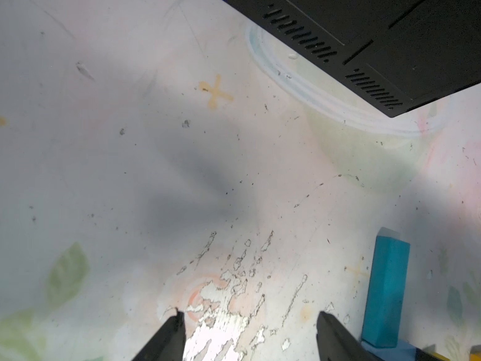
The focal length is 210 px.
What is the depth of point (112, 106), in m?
0.121
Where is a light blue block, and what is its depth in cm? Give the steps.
Location: (390, 254)
Opposite edges: (368, 290), (403, 295)
Apparent size = sqrt((403 - 368)^2 + (295 - 290)^2) = 35 px
Physical size ≈ 3.1 cm
Distance = focal length * physical size / apparent size = 210 * 3.1 / 35 = 18.6 cm
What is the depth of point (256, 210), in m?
0.154
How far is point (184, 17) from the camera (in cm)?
13.7
